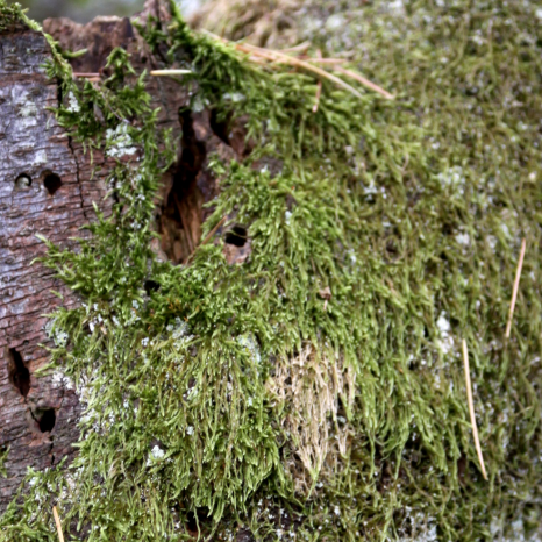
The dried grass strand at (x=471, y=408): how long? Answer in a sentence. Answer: At its longest, the dried grass strand at (x=471, y=408) measures roughly 50 millimeters.
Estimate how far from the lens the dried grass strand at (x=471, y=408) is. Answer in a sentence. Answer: The dried grass strand at (x=471, y=408) has a depth from the camera of 394 millimeters.
